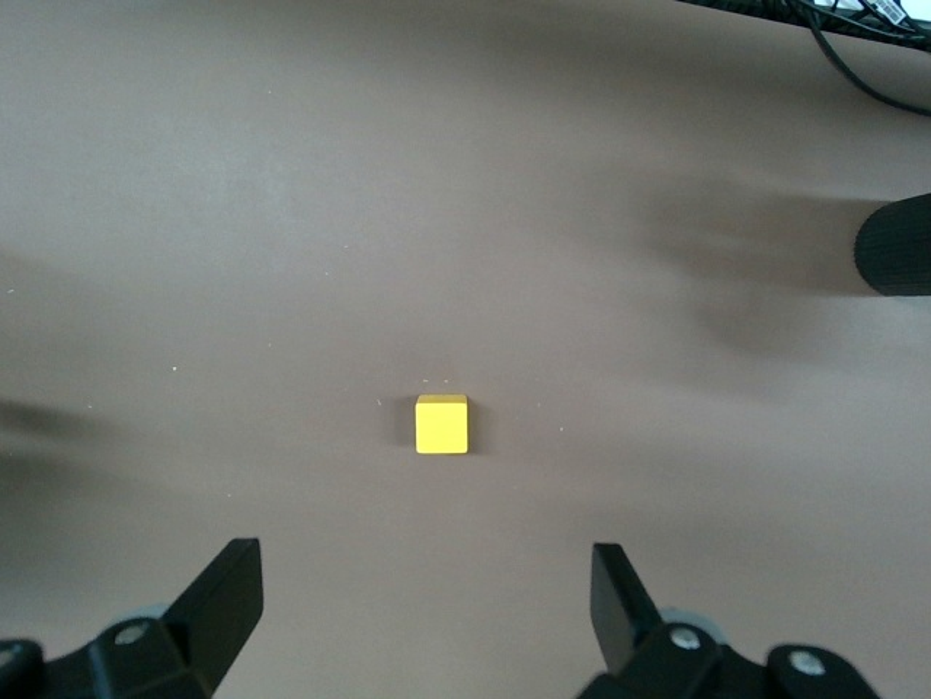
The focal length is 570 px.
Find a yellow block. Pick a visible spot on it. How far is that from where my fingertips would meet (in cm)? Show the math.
Where the fingertips would meet: pixel (432, 556), depth ~ 16.4 cm
Yellow block: pixel (440, 425), depth ~ 54.1 cm
Ahead = object depth - fingertip depth = 54.1 - 16.4 = 37.7 cm
Right of the fingertips ~ -1.7 cm
Down from the fingertips ~ 1.1 cm
Distance = sqrt(ahead**2 + right**2 + down**2) = sqrt(37.7**2 + (-1.7)**2 + 1.1**2) = 37.8 cm
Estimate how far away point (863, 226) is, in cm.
55.8
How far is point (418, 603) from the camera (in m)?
0.613
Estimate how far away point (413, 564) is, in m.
0.608
